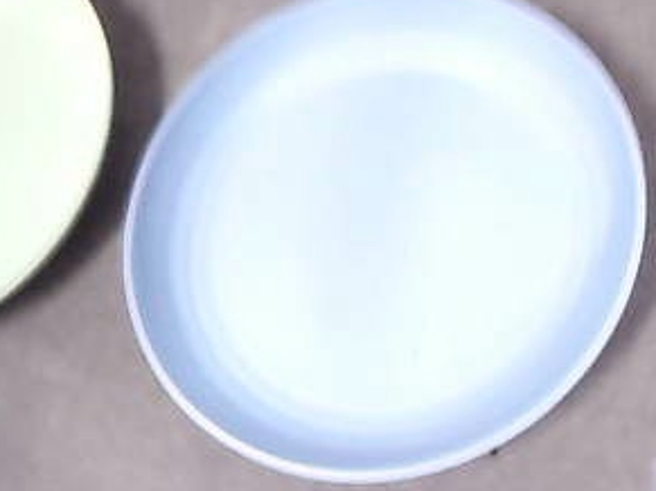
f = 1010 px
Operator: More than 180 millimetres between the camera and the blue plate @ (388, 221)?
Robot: Yes
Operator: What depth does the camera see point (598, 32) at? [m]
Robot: 0.403
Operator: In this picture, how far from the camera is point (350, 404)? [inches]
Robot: 14.9
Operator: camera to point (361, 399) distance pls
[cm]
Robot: 37.9
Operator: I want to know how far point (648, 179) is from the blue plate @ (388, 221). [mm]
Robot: 98
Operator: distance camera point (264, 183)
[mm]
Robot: 424
